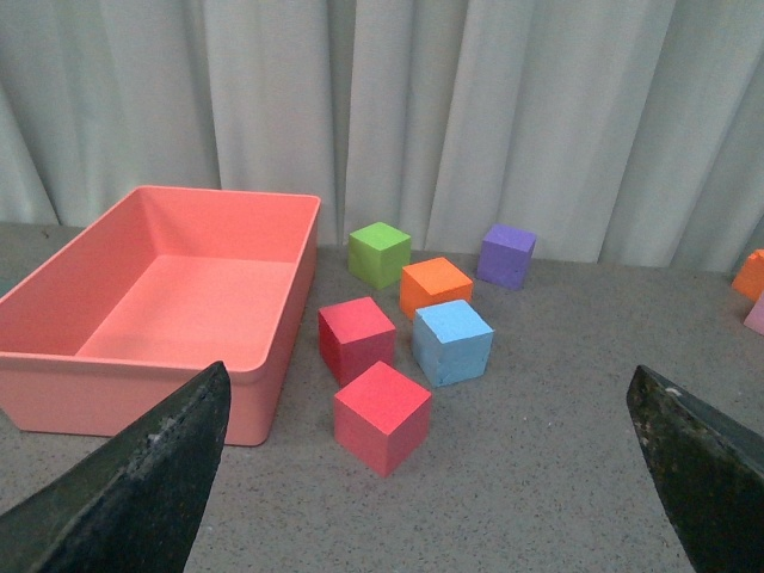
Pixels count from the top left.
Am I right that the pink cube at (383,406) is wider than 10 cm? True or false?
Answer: false
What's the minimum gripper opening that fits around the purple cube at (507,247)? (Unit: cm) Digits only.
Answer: 6.4
